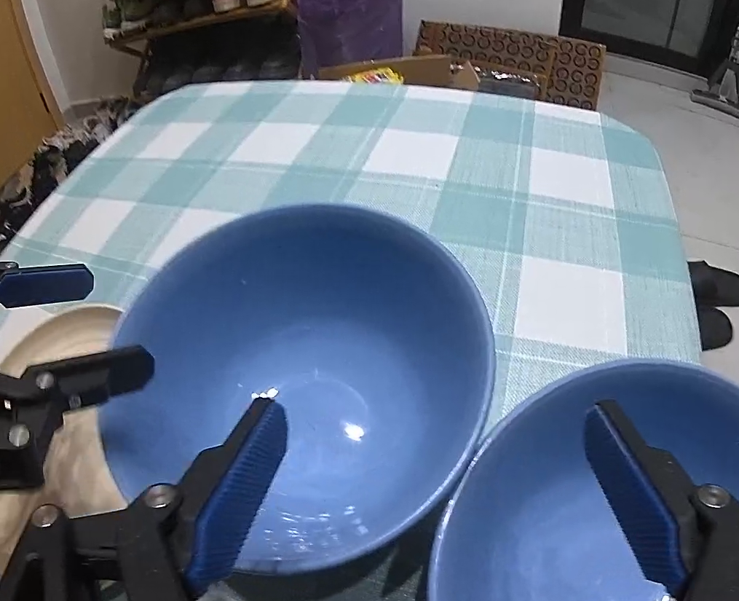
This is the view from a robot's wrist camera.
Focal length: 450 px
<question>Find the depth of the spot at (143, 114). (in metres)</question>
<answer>0.562 metres.</answer>
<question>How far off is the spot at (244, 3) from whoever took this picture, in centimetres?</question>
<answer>90.0 centimetres.</answer>
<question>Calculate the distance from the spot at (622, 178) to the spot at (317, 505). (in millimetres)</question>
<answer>376 millimetres.</answer>
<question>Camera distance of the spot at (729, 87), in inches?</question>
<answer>48.2 inches.</answer>
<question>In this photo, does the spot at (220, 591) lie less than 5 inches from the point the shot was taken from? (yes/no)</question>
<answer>No.</answer>
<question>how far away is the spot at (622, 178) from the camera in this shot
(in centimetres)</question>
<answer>36.2 centimetres.</answer>
